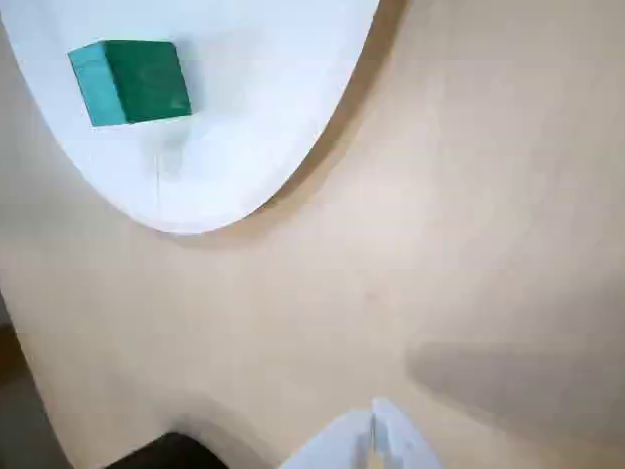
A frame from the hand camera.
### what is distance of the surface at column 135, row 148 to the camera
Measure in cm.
12.8 cm or so.

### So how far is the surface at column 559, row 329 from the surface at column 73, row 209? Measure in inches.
My estimate is 8.1 in.

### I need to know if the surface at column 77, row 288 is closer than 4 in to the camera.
No

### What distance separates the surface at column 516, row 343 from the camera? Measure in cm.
The depth is 7.3 cm.

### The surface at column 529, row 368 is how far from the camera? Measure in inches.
Close to 2.9 in.

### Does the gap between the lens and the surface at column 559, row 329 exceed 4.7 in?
No

